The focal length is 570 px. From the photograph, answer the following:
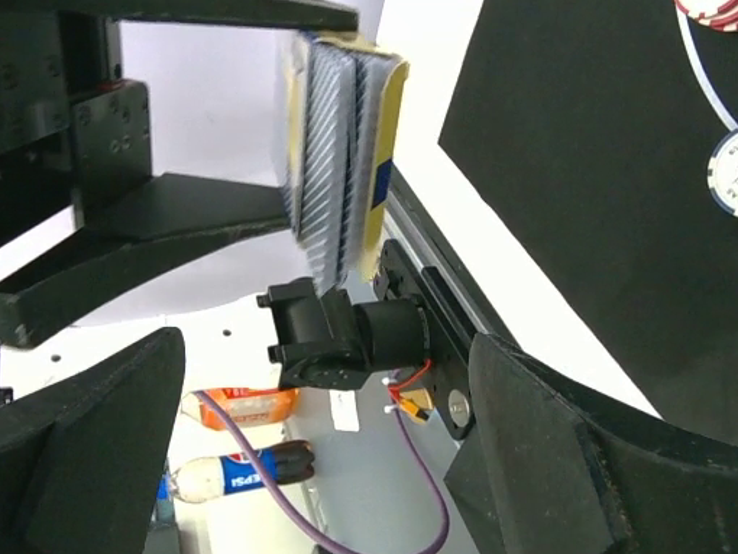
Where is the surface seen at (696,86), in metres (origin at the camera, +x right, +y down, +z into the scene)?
(0.153, -0.089, 0.271)

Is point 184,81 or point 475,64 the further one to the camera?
point 184,81

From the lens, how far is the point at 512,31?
387 millimetres

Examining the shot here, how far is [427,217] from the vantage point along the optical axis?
519 mm

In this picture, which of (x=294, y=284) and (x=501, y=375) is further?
(x=294, y=284)

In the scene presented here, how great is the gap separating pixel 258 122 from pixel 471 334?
0.367 metres

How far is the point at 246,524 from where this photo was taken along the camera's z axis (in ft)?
6.631

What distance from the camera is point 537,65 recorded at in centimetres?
36.8

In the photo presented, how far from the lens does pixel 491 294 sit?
438 millimetres

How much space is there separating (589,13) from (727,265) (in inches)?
6.34

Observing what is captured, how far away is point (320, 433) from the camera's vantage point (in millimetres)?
857

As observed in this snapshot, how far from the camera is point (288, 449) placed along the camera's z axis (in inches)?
34.18

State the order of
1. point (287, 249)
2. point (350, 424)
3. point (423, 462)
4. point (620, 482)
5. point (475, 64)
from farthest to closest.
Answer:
point (287, 249), point (350, 424), point (423, 462), point (475, 64), point (620, 482)

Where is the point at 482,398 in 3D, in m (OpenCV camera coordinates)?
(0.027, 0.029, 0.138)

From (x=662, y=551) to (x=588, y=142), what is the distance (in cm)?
30.6

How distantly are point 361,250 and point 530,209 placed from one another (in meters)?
0.257

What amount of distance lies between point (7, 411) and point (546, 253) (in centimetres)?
34.0

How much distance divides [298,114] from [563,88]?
0.762 ft

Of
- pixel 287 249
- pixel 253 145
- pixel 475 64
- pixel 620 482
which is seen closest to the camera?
pixel 620 482

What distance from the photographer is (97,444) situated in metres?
0.091

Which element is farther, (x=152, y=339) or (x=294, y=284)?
(x=294, y=284)

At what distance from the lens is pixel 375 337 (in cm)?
48.0

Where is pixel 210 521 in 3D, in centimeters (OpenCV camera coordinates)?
(-57.2, 88.2, 202.7)
